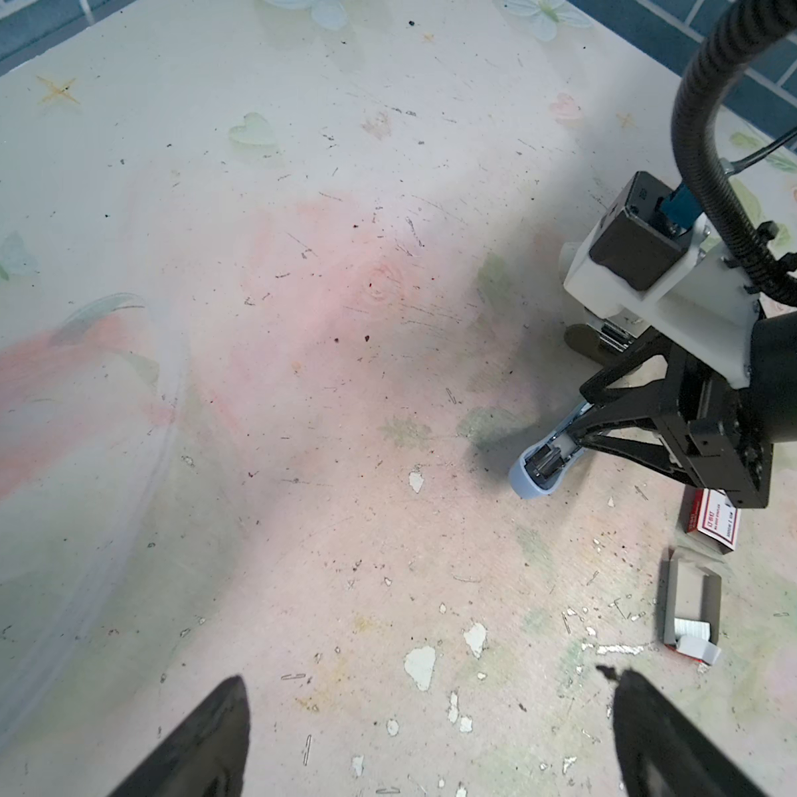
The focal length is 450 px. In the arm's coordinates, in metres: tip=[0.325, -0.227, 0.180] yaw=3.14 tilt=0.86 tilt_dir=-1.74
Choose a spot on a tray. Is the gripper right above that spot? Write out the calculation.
Tray: at (693, 606)
Going straight down, the gripper lands at: (366, 653)
Gap right in the picture ≈ 0.216 m
Gap up in the picture ≈ 0.022 m
Picture right, in the arm's axes = (cos(yaw), sin(yaw)) = (cos(3.14), sin(3.14)) = (-1.000, 0.002)
Picture up, in the arm's axes = (-sin(yaw), cos(yaw)) = (-0.002, -1.000)
Move = gap right * picture right + gap up * picture up = 0.216 * (-1.000, 0.002) + 0.022 * (-0.002, -1.000) = (-0.216, -0.022) m
Target = tip + move = (0.325, -0.227) + (-0.216, -0.022) = (0.109, -0.249) m
Distance to move = sqrt((-0.216)^2 + (-0.022)^2) = 0.217 m
Lined up (within 0.02 m)? 0.217 >= 0.02, so no
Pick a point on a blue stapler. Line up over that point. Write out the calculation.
Blue stapler: at (536, 476)
Going straight down, the gripper lands at: (366, 653)
Gap right in the picture ≈ 0.099 m
Gap up in the picture ≈ 0.092 m
Picture right, in the arm's axes = (cos(yaw), sin(yaw)) = (cos(3.14), sin(3.14)) = (-1.000, 0.002)
Picture up, in the arm's axes = (-sin(yaw), cos(yaw)) = (-0.002, -1.000)
Move = gap right * picture right + gap up * picture up = 0.099 * (-1.000, 0.002) + 0.092 * (-0.002, -1.000) = (-0.099, -0.092) m
Target = tip + move = (0.325, -0.227) + (-0.099, -0.092) = (0.226, -0.319) m
Distance to move = sqrt((-0.099)^2 + (-0.092)^2) = 0.135 m
Lined up already (within 0.02 m)? 0.135 >= 0.02, so no
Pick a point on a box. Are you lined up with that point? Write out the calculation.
Box: at (712, 526)
Going straight down, the gripper lands at: (366, 653)
Gap right in the picture ≈ 0.232 m
Gap up in the picture ≈ 0.070 m
Picture right, in the arm's axes = (cos(yaw), sin(yaw)) = (cos(3.14), sin(3.14)) = (-1.000, 0.002)
Picture up, in the arm's axes = (-sin(yaw), cos(yaw)) = (-0.002, -1.000)
Move = gap right * picture right + gap up * picture up = 0.232 * (-1.000, 0.002) + 0.070 * (-0.002, -1.000) = (-0.232, -0.070) m
Target = tip + move = (0.325, -0.227) + (-0.232, -0.070) = (0.093, -0.297) m
Distance to move = sqrt((-0.232)^2 + (-0.070)^2) = 0.242 m
Lined up (within 0.02 m)? 0.242 >= 0.02, so no
